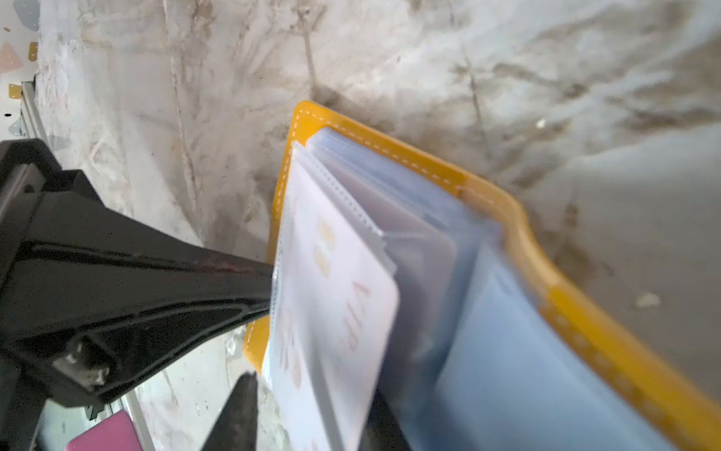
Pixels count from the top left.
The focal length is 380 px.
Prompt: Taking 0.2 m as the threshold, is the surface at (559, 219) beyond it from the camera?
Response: nope

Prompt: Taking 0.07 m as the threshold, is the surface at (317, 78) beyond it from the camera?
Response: yep

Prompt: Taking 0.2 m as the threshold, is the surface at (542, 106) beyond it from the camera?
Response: nope

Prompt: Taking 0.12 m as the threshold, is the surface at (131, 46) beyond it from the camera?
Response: yep

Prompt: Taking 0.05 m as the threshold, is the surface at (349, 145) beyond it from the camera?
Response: yep

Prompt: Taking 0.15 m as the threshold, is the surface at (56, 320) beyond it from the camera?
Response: nope

